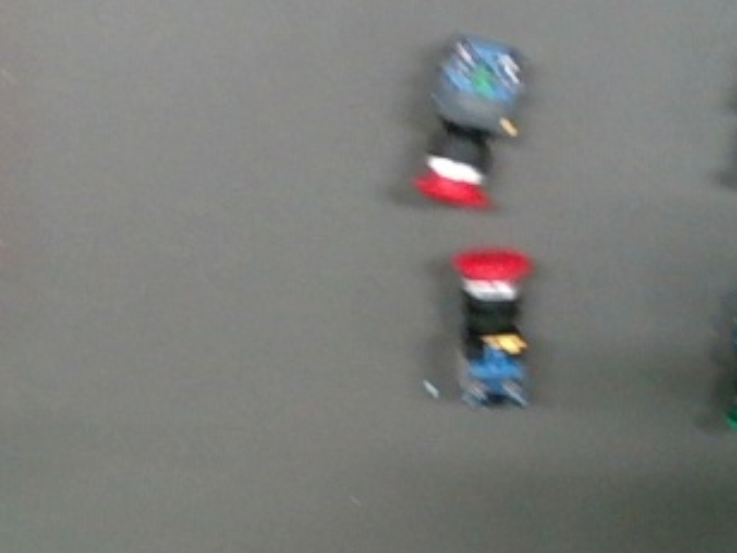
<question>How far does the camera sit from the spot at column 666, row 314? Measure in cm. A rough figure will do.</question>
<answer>51 centimetres</answer>
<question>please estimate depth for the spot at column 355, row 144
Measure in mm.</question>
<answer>481 millimetres</answer>
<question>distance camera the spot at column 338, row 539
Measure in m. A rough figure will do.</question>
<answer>0.54 metres</answer>
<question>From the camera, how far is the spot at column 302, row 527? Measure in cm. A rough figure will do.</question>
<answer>54 centimetres</answer>
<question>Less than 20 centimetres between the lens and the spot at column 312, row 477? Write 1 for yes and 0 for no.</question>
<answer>0</answer>
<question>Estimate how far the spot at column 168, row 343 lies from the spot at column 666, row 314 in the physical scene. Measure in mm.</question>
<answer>271 millimetres</answer>
